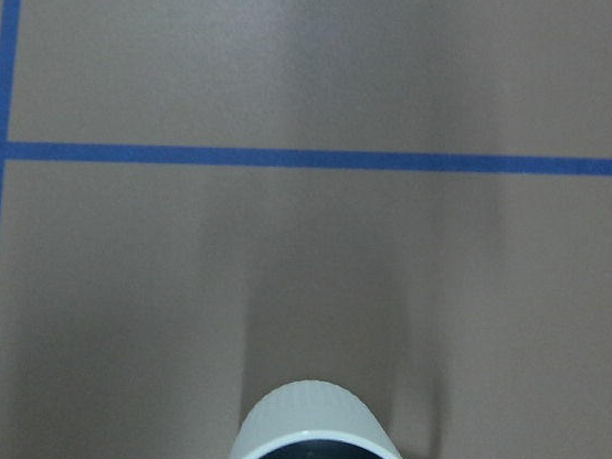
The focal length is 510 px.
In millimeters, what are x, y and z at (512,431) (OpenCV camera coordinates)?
(108, 107, 271)

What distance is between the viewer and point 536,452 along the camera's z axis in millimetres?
271

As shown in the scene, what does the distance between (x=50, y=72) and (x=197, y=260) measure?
132 millimetres

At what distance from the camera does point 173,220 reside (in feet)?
0.900

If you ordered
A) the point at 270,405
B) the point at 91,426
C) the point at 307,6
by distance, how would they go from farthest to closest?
1. the point at 307,6
2. the point at 91,426
3. the point at 270,405

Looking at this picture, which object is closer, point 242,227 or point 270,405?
point 270,405

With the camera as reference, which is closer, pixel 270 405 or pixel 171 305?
pixel 270 405

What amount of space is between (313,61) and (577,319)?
202 mm

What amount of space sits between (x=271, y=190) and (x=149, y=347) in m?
0.104

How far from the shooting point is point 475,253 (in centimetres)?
27.8

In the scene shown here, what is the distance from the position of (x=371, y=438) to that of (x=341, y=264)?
0.339 feet

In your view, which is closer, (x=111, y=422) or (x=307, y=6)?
(x=111, y=422)

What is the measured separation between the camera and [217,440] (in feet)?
0.875

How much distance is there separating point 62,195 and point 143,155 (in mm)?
48

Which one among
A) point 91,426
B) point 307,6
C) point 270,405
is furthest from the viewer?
point 307,6

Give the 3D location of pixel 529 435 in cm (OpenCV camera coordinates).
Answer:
(11.8, 10.8, 27.2)

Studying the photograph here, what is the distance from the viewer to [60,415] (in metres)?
0.265

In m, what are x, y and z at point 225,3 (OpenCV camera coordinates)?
(-0.045, -0.127, 0.285)

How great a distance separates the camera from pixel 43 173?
0.900ft

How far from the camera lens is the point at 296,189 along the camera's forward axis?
0.910 ft

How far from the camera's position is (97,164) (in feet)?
0.903

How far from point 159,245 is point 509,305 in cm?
19.1

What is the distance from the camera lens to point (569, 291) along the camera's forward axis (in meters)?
0.278
